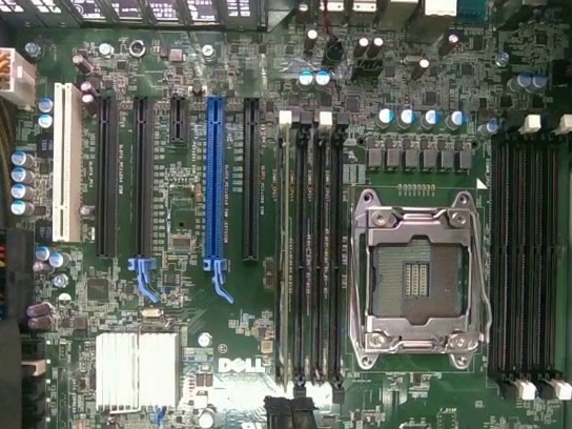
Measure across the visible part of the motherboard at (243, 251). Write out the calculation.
Actual span ≈ 30.6 cm
Opposite edges: (35, 254), (565, 247)
Span in the image = √((565 − 35)² + (254 − 247)²) = 530 px
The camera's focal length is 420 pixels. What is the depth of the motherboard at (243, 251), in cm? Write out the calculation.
Distance = focal length × actual span ÷ span in the image = 420 × 30.6 ÷ 530 = 24.2 cm
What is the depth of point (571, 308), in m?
0.240
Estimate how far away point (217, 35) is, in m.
0.239
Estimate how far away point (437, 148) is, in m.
0.240
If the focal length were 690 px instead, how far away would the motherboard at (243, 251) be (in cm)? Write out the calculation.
Distance = focal length × actual span ÷ span in the image = 690 × 30.6 ÷ 530 = 39.8 cm
